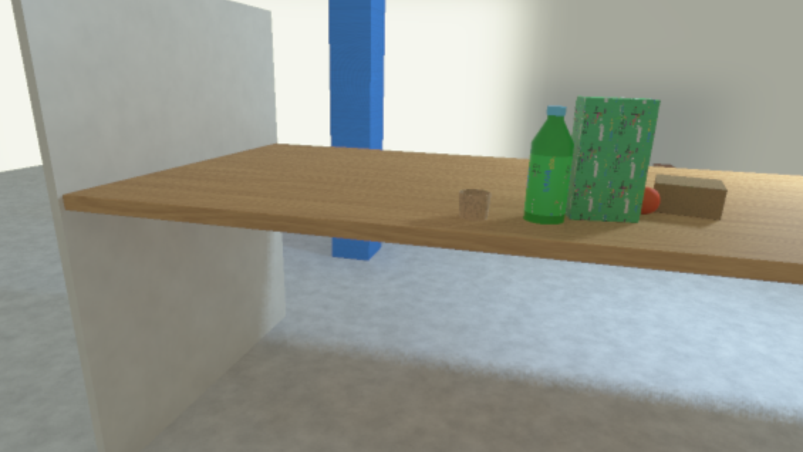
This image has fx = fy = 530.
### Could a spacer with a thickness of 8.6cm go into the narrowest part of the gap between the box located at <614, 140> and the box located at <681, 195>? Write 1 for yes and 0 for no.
0

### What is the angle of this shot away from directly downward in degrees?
74

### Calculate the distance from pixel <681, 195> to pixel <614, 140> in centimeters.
19.7

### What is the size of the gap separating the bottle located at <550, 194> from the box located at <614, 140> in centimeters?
1.2

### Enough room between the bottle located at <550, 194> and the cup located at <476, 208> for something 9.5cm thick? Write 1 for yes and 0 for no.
0

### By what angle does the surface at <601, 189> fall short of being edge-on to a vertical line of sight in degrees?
0

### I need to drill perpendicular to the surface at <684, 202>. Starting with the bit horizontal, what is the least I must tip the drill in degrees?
0

